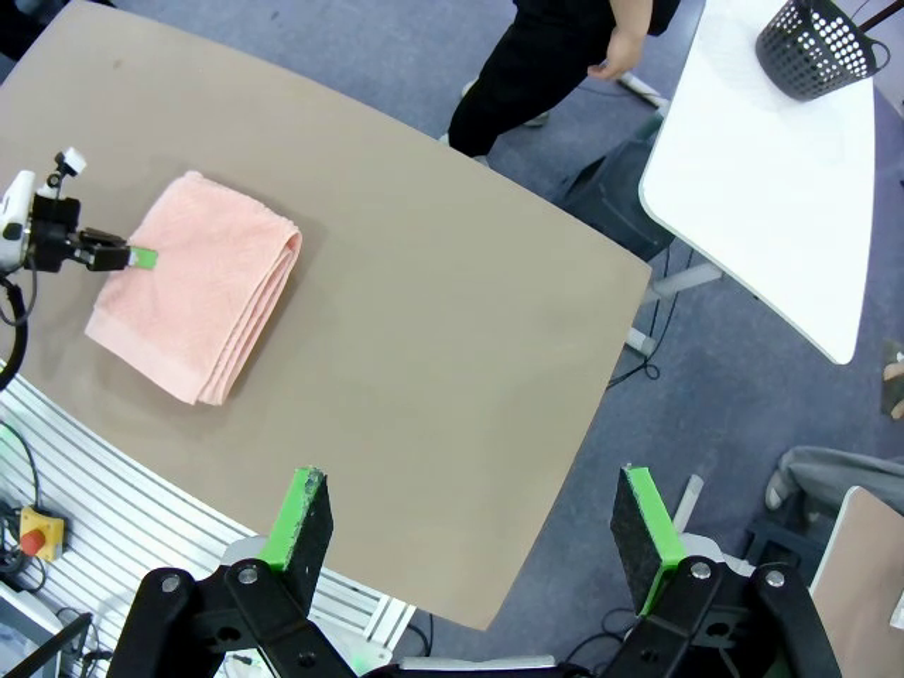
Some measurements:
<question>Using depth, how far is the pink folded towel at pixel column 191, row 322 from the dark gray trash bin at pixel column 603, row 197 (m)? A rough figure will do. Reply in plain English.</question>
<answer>Straight line: 1.08 meters.</answer>
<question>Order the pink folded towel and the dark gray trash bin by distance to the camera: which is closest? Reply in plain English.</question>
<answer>The closer one is the pink folded towel.</answer>
